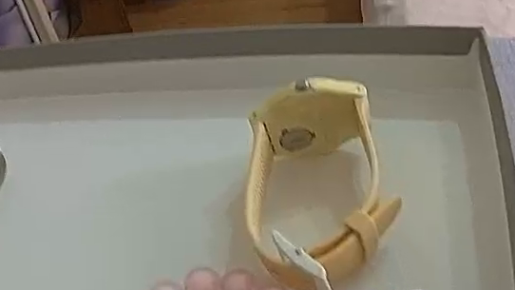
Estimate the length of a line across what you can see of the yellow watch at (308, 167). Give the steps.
Actual size ≈ 7.4 cm
Edge pixels: (284, 89), (343, 278)
Size in the image = √((343 − 284)² + (278 − 89)²) = 198 px
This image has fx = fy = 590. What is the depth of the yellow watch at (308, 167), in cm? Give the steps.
Depth = focal length × actual size / size in the image = 590 × 7.4 / 198 = 22.1 cm
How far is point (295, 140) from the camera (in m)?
0.238
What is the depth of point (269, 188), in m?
0.239
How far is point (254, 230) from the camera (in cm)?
20.1
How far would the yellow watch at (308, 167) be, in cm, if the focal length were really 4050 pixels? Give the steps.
Depth = focal length × actual size / size in the image = 4050 × 7.4 / 198 = 151.4 cm
